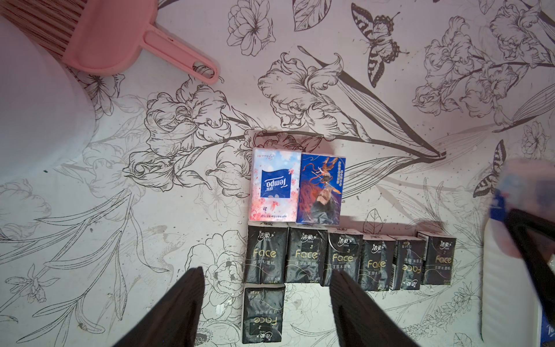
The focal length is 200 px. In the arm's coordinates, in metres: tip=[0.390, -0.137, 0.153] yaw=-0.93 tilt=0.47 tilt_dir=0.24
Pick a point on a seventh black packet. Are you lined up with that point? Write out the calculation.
Seventh black packet: pixel (262, 313)
Going straight down, the gripper lands at: (249, 217)
Gap right in the picture ≈ 0.015 m
Gap up in the picture ≈ -0.109 m
Picture right, in the arm's axes = (cos(yaw), sin(yaw)) = (cos(-0.93), sin(-0.93)) = (0.598, -0.802)
Picture up, in the arm's axes = (-sin(yaw), cos(yaw)) = (0.802, 0.598)
Move = gap right × picture right + gap up × picture up = 0.015 × (0.598, -0.802) + (-0.109) × (0.802, 0.598) = (-0.078, -0.077) m
Target = tip + move = (0.390, -0.137) + (-0.078, -0.077) = (0.312, -0.214) m
Distance to move = √((-0.078)² + (-0.077)²) = 0.110 m
Lined up (within 0.02 m)? 0.110 ≥ 0.02, so no
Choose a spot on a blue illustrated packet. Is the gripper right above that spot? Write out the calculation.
Blue illustrated packet: pixel (321, 190)
Going straight down, the gripper lands at: (249, 217)
Gap right in the picture ≈ 0.081 m
Gap up in the picture ≈ 0.025 m
Picture right, in the arm's axes = (cos(yaw), sin(yaw)) = (cos(-0.93), sin(-0.93)) = (0.598, -0.802)
Picture up, in the arm's axes = (-sin(yaw), cos(yaw)) = (0.802, 0.598)
Move = gap right × picture right + gap up × picture up = 0.081 × (0.598, -0.802) + 0.025 × (0.802, 0.598) = (0.068, -0.050) m
Target = tip + move = (0.390, -0.137) + (0.068, -0.050) = (0.458, -0.187) m
Distance to move = √(0.068² + (-0.050)²) = 0.084 m
Lined up (within 0.02 m)? 0.084 ≥ 0.02, so no
